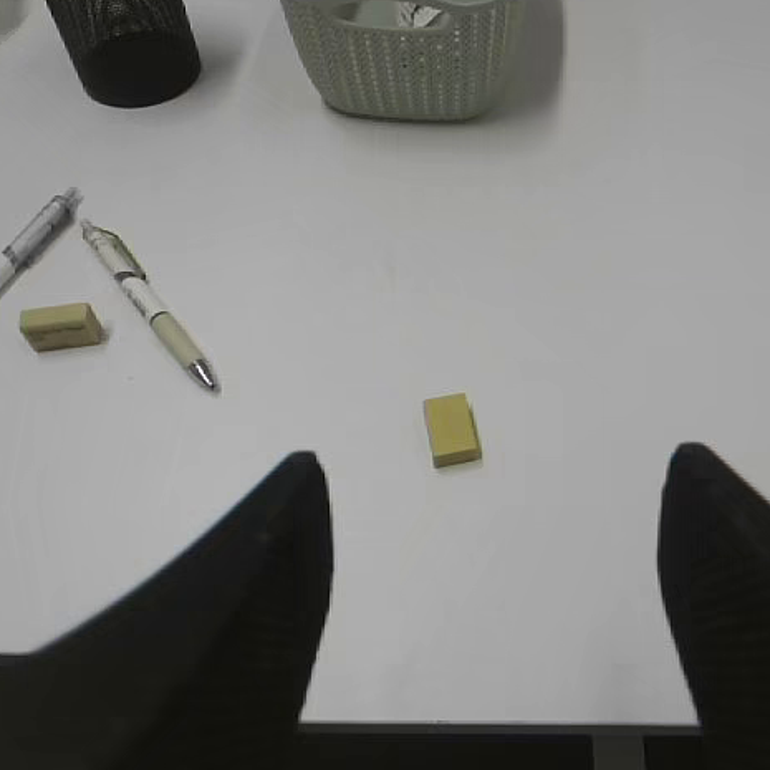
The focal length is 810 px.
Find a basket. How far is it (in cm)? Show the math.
Pixel: (375, 67)
Opposite edges: (297, 48), (515, 48)
Size in pixels = 515 − 297 = 218 px
Actual size ≈ 13.3 cm
Depth = focal length × actual size / size in pixels = 810 × 13.3 / 218 = 49.4 cm
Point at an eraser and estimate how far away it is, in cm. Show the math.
Pixel: (447, 414)
Opposite edges: (445, 396), (458, 462)
Size in pixels = √((458 − 445)² + (462 − 396)²) = 67 px
Actual size ≈ 3.3 cm
Depth = focal length × actual size / size in pixels = 810 × 3.3 / 67 = 39.9 cm
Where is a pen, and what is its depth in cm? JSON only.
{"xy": [116, 257], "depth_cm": 44.3}
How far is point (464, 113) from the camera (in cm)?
52.5
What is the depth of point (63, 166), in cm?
49.7
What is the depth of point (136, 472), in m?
0.373
